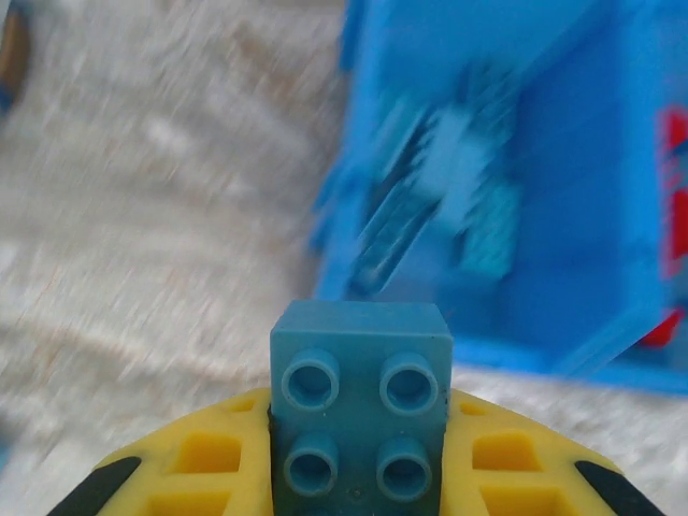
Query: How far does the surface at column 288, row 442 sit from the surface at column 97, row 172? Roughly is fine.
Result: About 25 centimetres
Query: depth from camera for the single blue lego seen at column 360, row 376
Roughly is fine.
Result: About 7 centimetres
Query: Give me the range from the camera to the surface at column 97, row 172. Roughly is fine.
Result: About 26 centimetres
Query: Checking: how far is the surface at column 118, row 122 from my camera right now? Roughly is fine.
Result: About 26 centimetres
